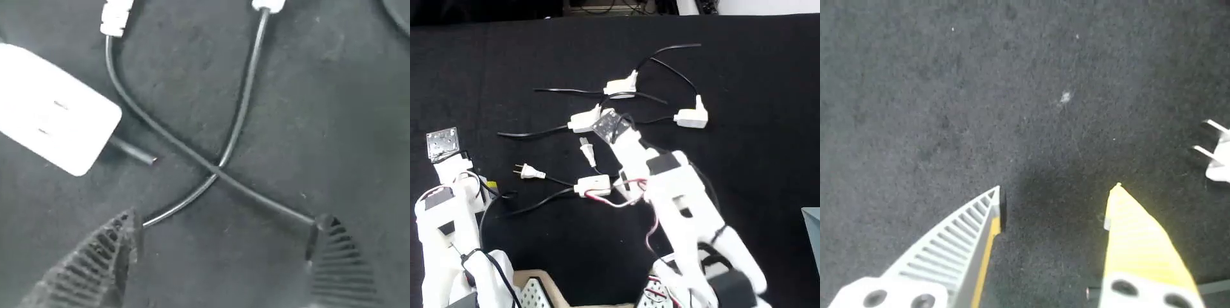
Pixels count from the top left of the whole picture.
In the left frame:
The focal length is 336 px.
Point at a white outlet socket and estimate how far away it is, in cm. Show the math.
Pixel: (40, 122)
Edge pixels: (12, 139), (55, 66)
Apparent span = sqrt((55 - 12)^2 + (139 - 66)^2) = 85 px
Real span ≈ 3.3 cm
Depth = focal length * real span / apparent span = 336 * 3.3 / 85 = 13.0 cm
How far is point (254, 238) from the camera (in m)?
0.170
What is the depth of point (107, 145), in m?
0.154
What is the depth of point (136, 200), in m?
0.161
